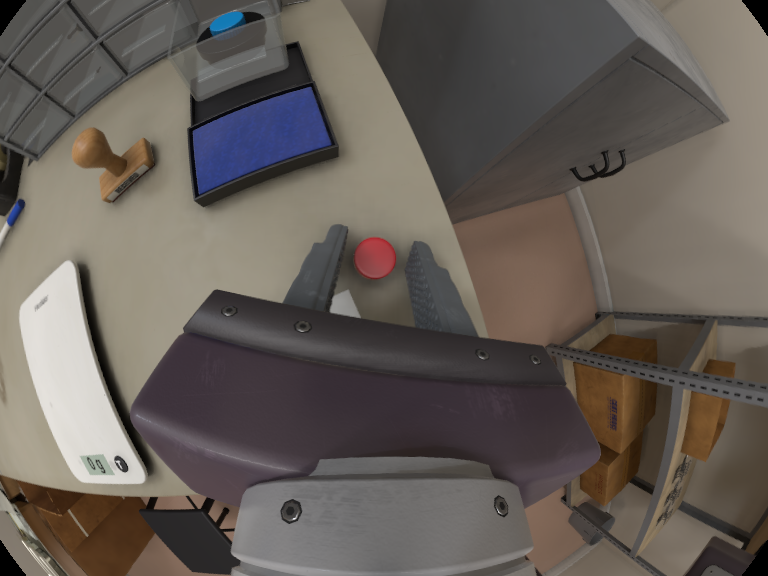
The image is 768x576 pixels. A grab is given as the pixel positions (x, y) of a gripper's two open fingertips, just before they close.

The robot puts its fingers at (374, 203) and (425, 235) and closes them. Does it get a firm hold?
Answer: No

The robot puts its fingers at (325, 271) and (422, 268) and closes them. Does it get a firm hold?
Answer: Yes

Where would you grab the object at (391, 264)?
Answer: [[346, 235], [401, 283]]

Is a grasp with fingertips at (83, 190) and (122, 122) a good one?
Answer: Yes

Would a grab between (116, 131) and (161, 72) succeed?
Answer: No

